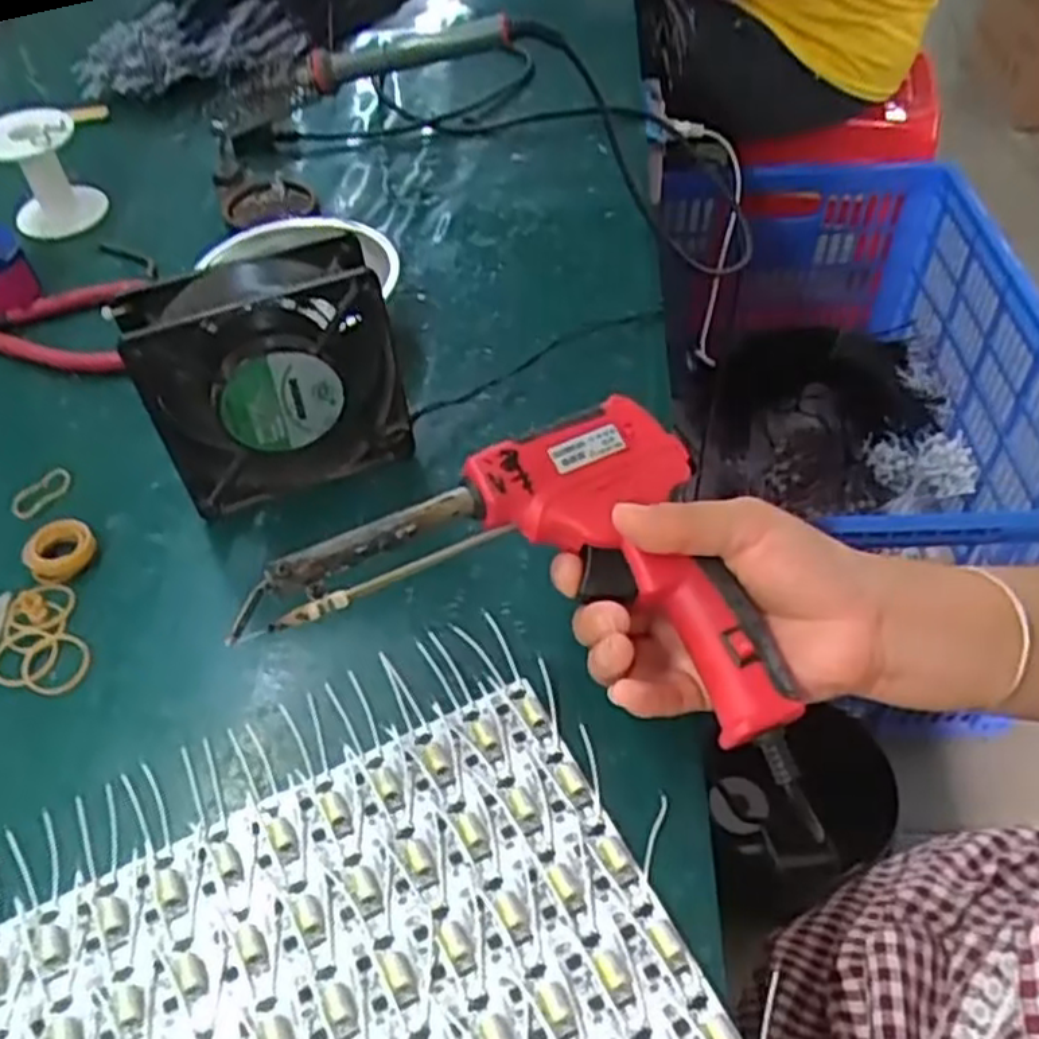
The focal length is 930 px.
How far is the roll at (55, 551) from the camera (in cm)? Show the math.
Endpoints: (22, 551), (98, 551)
Real size ≈ 3.9 cm
Size in the image = 98 − 22 = 76 px
Distance from the camera = focal length × real size / size in the image = 930 × 3.9 / 76 = 47.7 cm
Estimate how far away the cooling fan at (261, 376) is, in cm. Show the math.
Endpoints: (144, 407), (391, 327)
Real size ≈ 13.2 cm
Size in the image = √((391 − 144)² + (407 − 327)²) = 260 px
Distance from the camera = focal length × real size / size in the image = 930 × 13.2 / 260 = 47.2 cm
